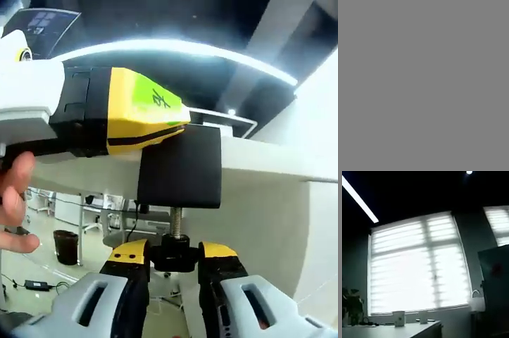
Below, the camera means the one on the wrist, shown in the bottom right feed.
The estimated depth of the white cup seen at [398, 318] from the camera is 76.3 cm.
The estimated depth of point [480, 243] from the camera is 240.0 cm.
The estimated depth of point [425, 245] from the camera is 262.4 cm.
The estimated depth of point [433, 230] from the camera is 272.8 cm.
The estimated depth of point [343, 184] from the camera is 169.7 cm.
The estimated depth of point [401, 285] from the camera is 239.5 cm.
